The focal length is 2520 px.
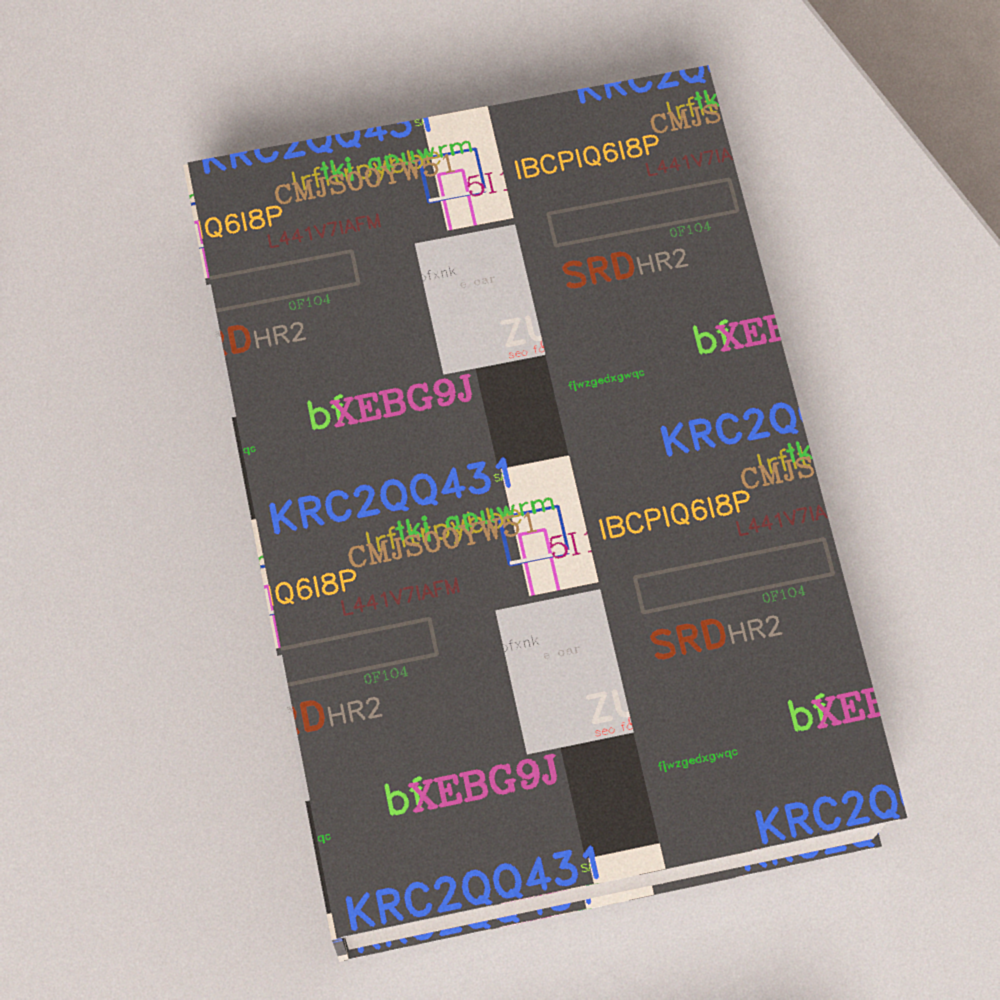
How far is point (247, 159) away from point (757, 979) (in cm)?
20.9

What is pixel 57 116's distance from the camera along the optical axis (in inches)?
23.37

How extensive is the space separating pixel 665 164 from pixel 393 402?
81 millimetres

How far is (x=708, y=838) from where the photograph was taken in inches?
20.03

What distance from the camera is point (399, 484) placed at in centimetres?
53.1

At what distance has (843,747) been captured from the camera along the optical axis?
0.515 m

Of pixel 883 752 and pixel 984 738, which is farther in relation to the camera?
pixel 984 738

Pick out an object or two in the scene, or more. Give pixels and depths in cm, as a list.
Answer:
- book [535, 513]: 52.9 cm

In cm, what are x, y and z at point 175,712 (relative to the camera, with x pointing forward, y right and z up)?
(55.0, -7.1, -4.6)

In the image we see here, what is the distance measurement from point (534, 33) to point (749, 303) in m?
0.101

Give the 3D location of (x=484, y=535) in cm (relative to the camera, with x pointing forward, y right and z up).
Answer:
(52.8, -0.3, -0.7)

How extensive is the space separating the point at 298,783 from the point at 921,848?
0.135m

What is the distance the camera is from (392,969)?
1.751 feet

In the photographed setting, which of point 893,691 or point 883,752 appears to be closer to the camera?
point 883,752

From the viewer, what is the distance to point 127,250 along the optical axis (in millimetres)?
583

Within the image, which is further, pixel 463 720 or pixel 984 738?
pixel 984 738

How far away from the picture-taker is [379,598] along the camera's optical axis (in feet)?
1.717

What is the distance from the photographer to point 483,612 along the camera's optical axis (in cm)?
52.3
